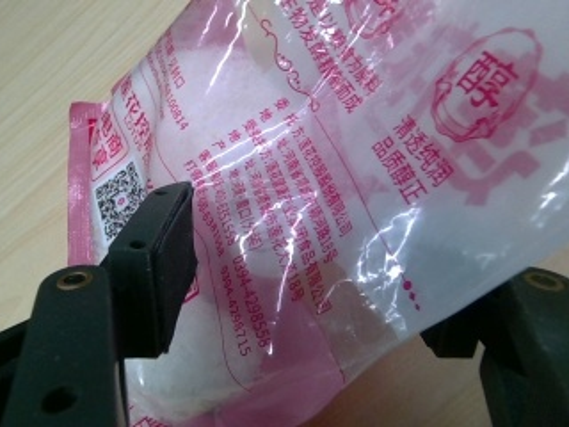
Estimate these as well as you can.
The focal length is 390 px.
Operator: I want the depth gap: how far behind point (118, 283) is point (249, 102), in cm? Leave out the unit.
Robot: 3.3
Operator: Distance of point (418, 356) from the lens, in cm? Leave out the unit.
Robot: 10.6
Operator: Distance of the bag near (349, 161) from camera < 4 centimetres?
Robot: No
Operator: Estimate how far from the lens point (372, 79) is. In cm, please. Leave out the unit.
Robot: 8.8
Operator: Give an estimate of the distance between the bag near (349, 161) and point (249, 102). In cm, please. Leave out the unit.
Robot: 3.5
